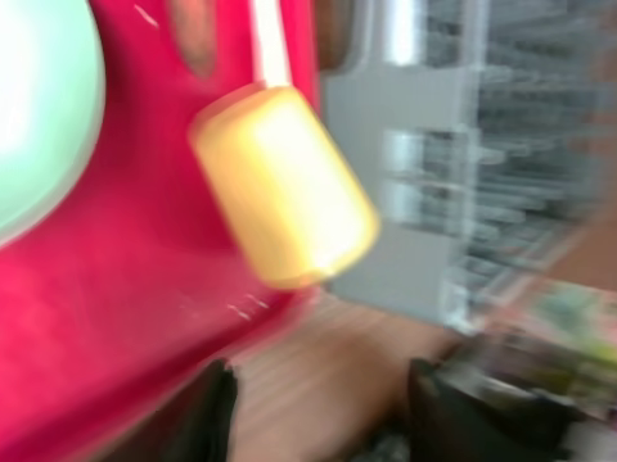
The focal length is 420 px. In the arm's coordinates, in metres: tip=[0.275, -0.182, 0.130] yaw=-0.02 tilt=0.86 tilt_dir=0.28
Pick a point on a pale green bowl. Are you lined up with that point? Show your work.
Pale green bowl: pixel (7, 84)
Going straight down, the gripper lands at: (88, 257)
Offset right in the image ≈ -0.022 m
Offset up in the image ≈ 0.072 m
Image right, in the arm's axes = (cos(yaw), sin(yaw)) = (cos(-0.02), sin(-0.02)) = (1.000, -0.020)
Image up, in the arm's axes = (-sin(yaw), cos(yaw)) = (0.020, 1.000)
Move = offset right × image right + offset up × image up = -0.022 × (1.000, -0.020) + 0.072 × (0.020, 1.000) = (-0.021, 0.072) m
Target = tip + move = (0.275, -0.182) + (-0.021, 0.072) = (0.254, -0.110) m
Length of the move = √((-0.021)² + 0.072²) = 0.075 m
Lined up (within 0.02 m)? 0.075 ≥ 0.02, so no
